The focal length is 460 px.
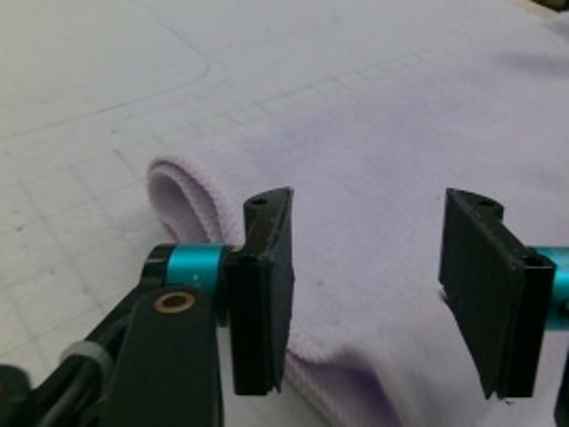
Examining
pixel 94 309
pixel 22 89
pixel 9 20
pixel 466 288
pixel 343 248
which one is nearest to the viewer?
pixel 466 288

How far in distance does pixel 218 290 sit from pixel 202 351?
0.02m

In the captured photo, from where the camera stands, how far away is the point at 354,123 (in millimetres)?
233

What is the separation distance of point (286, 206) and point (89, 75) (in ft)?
0.68

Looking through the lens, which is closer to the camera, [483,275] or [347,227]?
[483,275]

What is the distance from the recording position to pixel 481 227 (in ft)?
0.27

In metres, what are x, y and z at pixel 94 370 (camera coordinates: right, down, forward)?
(-0.026, 0.021, 0.065)

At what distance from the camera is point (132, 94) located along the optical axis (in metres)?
0.24

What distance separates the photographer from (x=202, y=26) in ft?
1.02

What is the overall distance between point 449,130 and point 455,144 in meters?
0.01

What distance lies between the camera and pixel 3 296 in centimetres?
15.5

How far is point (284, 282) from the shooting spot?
85 millimetres

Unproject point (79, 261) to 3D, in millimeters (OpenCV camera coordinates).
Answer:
(-71, 17, 167)

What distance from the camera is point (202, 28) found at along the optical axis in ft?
1.01

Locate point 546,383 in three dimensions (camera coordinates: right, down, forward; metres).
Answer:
(0.087, 0.057, 0.146)

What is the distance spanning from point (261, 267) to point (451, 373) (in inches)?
3.25

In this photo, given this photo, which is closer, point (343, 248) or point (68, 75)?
point (343, 248)

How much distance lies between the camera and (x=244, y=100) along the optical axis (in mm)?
252

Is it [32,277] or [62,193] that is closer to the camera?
[32,277]

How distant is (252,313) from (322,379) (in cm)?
5.5

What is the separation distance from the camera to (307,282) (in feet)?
0.54

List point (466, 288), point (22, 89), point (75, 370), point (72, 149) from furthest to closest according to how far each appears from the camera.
point (22, 89) → point (72, 149) → point (466, 288) → point (75, 370)

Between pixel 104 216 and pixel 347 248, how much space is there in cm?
9.5
